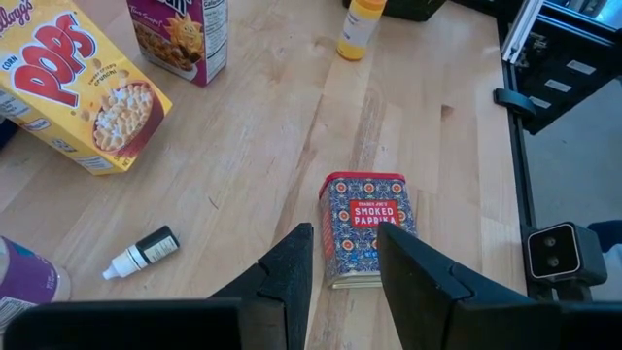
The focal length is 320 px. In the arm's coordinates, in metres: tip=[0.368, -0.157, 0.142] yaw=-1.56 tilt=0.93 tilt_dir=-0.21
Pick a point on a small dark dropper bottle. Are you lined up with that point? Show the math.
Small dark dropper bottle: at (144, 252)
Going straight down, the gripper lands at: (274, 304)
Gap right in the image ≈ -0.093 m
Gap up in the image ≈ 0.027 m
Image right, in the arm's axes = (cos(yaw), sin(yaw)) = (cos(-1.56), sin(-1.56)) = (0.011, -1.000)
Image up, in the arm's axes = (-sin(yaw), cos(yaw)) = (1.000, 0.011)
Move = gap right * image right + gap up * image up = -0.093 * (0.011, -1.000) + 0.027 * (1.000, 0.011) = (0.026, 0.093) m
Target = tip + move = (0.368, -0.157) + (0.026, 0.093) = (0.394, -0.064) m
Distance to move = sqrt(0.026^2 + 0.093^2) = 0.097 m
Lined up (within 0.02 m)? 0.097 >= 0.02, so no
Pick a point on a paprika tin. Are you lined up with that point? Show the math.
Paprika tin: at (368, 226)
Going straight down, the gripper lands at: (274, 304)
Gap right in the image ≈ 0.059 m
Gap up in the image ≈ 0.048 m
Image right, in the arm's axes = (cos(yaw), sin(yaw)) = (cos(-1.56), sin(-1.56)) = (0.011, -1.000)
Image up, in the arm's axes = (-sin(yaw), cos(yaw)) = (1.000, 0.011)
Move = gap right * image right + gap up * image up = 0.059 * (0.011, -1.000) + 0.048 * (1.000, 0.011) = (0.049, -0.058) m
Target = tip + move = (0.368, -0.157) + (0.049, -0.058) = (0.417, -0.215) m
Distance to move = sqrt(0.049^2 + (-0.058)^2) = 0.076 m
Lined up (within 0.02 m)? 0.076 >= 0.02, so no
